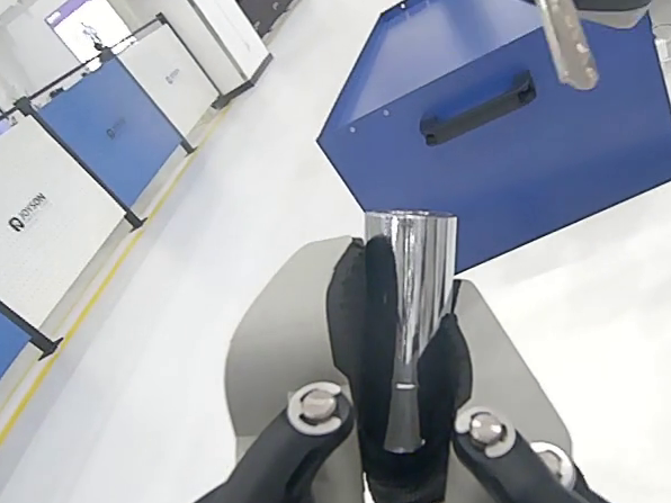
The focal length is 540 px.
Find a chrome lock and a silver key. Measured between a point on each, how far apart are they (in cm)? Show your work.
Chrome lock: at (415, 302), depth ≈ 10.8 cm
Silver key: at (566, 33), depth ≈ 10.0 cm
Gap across the image ≈ 5.8 cm
Depth gap = 10.8 - 10.0 = 0.8 cm
Total distance = sqrt(gap across the image^2 + depth gap^2) = sqrt(5.8^2 + 0.8^2) = 5.9 cm
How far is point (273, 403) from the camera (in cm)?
9.0
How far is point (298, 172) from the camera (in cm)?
326.1
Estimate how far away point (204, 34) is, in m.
5.707
